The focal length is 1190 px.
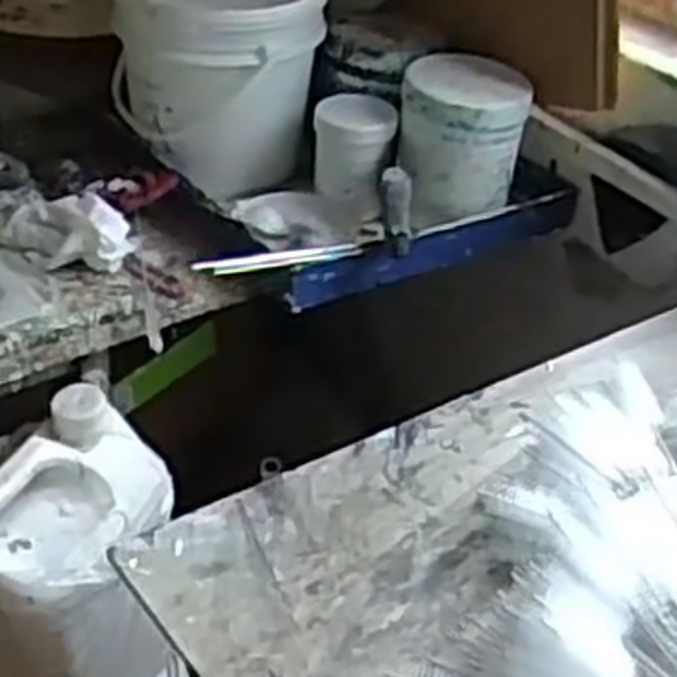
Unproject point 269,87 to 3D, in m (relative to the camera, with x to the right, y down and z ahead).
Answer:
(-0.061, -0.221, 1.050)

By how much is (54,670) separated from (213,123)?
1.600 ft

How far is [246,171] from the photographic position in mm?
1095

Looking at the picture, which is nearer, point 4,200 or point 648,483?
point 648,483

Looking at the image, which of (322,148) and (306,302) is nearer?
(306,302)

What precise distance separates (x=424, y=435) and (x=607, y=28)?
0.383 meters

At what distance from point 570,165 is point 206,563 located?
553 mm

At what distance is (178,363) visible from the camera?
1.171 m

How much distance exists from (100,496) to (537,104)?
52.3 cm

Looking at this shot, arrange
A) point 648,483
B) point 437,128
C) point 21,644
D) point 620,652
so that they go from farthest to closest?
point 437,128 > point 21,644 > point 648,483 > point 620,652

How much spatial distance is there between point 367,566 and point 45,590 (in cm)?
27.0

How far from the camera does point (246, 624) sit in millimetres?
687

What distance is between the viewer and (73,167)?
1.103 m

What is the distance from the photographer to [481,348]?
1.288 meters

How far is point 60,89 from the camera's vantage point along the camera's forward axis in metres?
1.277

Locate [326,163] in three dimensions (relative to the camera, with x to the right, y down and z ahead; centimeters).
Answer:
(-1.1, -15.7, 107.2)

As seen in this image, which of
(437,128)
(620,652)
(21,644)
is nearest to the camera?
(620,652)

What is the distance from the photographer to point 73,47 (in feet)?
4.304

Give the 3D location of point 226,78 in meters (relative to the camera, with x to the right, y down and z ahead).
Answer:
(-0.097, -0.225, 1.032)

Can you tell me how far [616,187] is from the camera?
41.17 inches

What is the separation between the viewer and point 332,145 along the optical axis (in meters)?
1.061

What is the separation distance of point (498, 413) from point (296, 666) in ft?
0.872

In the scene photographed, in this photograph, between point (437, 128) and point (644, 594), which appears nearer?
point (644, 594)
